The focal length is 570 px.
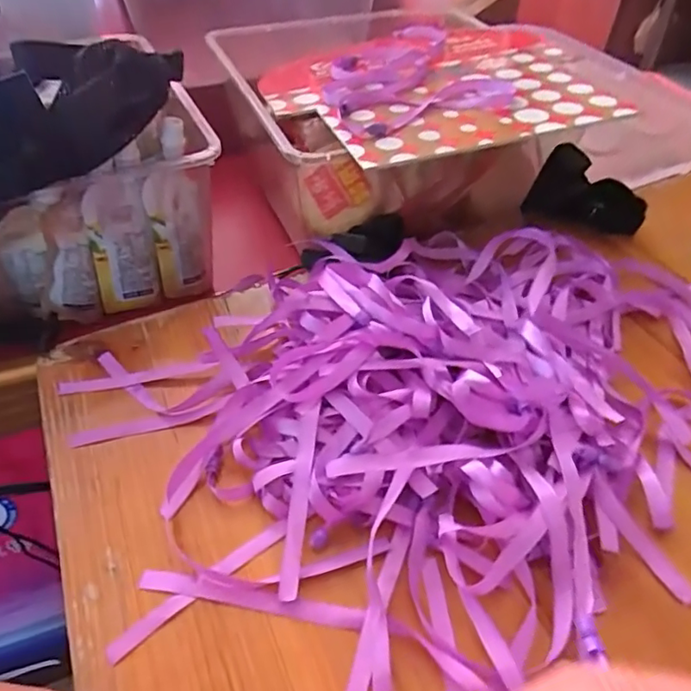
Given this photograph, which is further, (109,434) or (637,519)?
(109,434)

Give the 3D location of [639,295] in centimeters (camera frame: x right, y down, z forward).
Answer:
(22.9, -3.8, 45.1)

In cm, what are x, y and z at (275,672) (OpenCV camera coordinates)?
(-3.4, 15.9, 27.0)

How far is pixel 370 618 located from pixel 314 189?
14.10 inches

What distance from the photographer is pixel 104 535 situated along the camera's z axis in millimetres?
317

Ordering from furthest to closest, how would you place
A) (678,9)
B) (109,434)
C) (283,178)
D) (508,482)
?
(678,9), (283,178), (109,434), (508,482)

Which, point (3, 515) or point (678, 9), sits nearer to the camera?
point (3, 515)

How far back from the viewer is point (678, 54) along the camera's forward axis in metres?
1.720

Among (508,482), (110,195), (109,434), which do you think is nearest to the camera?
(508,482)

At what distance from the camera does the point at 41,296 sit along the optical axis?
1.521ft

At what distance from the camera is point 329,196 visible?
0.499m

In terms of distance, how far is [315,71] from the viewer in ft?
1.862

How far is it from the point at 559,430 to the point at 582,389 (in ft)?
0.127

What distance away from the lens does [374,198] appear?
1.667 ft

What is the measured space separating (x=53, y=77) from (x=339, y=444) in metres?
0.407

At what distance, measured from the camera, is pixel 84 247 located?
44.4 cm

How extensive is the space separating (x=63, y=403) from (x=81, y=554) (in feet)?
0.393

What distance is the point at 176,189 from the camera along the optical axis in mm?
442

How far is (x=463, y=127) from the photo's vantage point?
1.452 ft

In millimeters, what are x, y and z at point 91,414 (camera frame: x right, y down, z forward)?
(-171, 47, 375)

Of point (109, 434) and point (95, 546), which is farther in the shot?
point (109, 434)

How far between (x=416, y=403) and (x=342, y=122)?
265 mm

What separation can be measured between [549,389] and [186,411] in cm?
23.0
